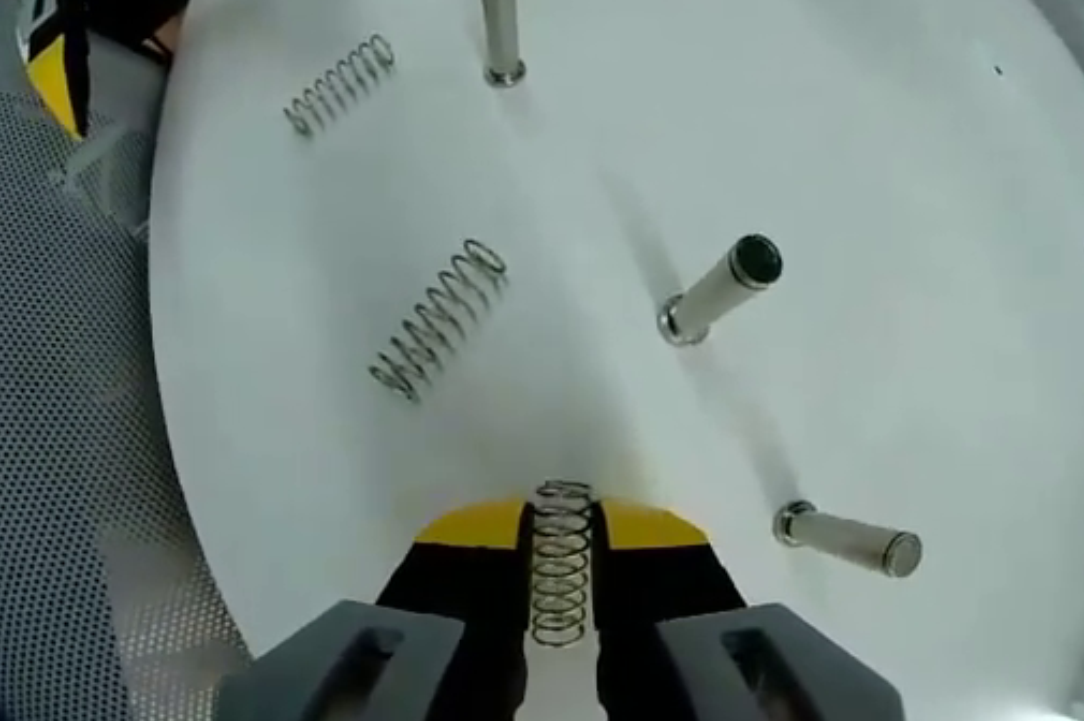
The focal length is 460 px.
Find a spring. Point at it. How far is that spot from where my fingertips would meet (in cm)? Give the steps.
Where the fingertips would meet: pixel (561, 512), depth ~ 12.5 cm
Spring: pixel (458, 301), depth ~ 14.3 cm
Ahead = object depth - fingertip depth = 14.3 - 12.5 = 1.8 cm
Right of the fingertips ~ -3.2 cm
Down from the fingertips ~ -6.3 cm
Total distance = sqrt(ahead**2 + right**2 + down**2) = sqrt(1.8**2 + (-3.2)**2 + (-6.3)**2) = 7.3 cm
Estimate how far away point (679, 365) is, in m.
0.138
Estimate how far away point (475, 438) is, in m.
0.131
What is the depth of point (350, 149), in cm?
15.9
